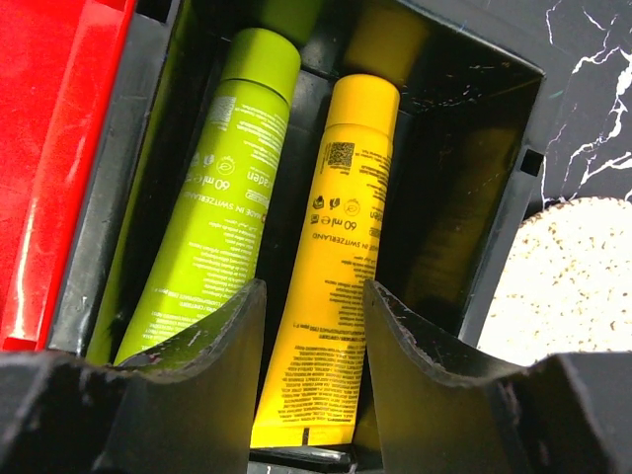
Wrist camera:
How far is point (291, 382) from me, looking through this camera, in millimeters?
~146 millimeters

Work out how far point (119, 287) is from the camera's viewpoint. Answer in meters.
~0.111 meters

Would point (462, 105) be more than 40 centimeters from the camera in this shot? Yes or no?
no

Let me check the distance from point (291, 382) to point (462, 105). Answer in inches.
~5.0 inches

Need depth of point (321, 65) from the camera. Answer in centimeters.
~16.1 centimeters

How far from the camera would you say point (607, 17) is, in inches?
~8.1 inches

